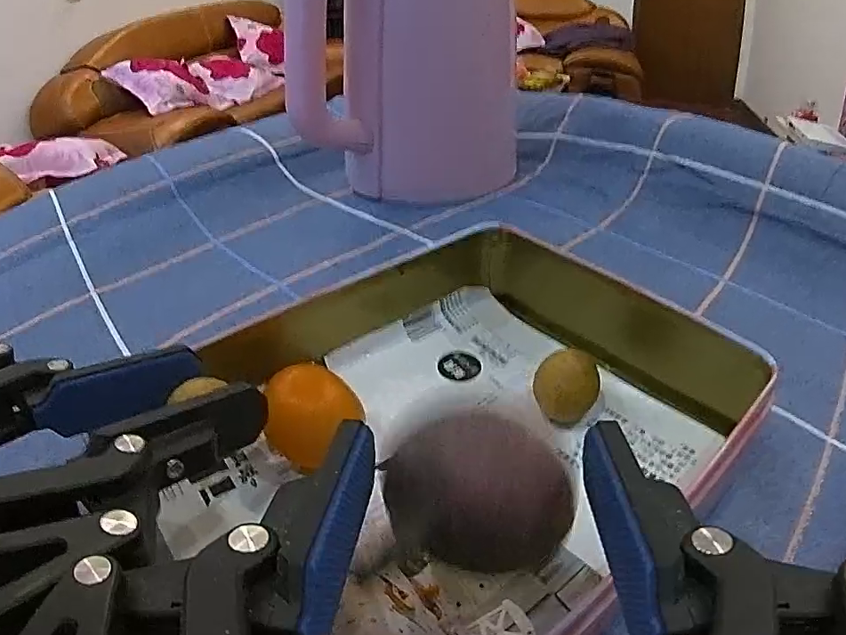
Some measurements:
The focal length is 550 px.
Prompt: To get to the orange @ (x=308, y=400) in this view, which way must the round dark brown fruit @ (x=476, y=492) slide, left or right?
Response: left

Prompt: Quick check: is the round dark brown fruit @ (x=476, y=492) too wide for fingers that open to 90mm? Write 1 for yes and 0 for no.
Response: 0

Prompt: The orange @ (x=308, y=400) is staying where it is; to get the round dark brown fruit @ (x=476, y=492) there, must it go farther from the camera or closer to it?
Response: farther

